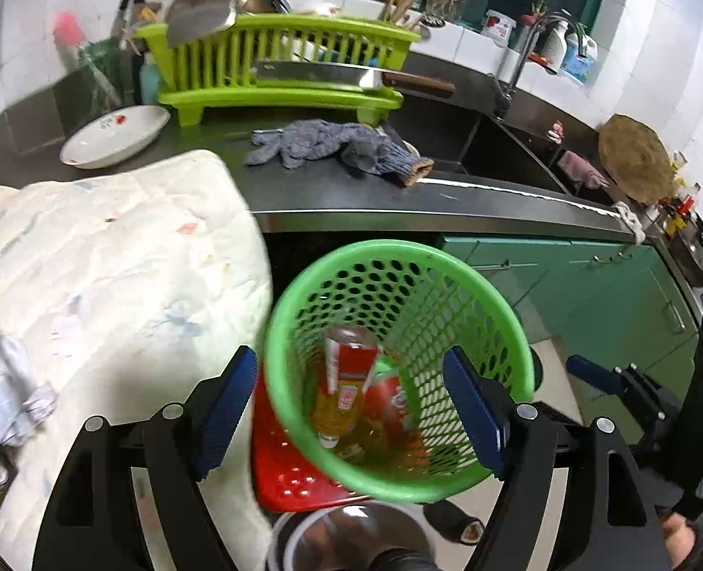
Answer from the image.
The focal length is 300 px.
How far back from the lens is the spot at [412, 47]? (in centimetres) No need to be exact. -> around 57 cm
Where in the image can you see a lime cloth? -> This photo doesn't show any lime cloth.
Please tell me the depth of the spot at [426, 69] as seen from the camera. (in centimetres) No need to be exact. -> around 61 cm
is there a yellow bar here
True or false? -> false
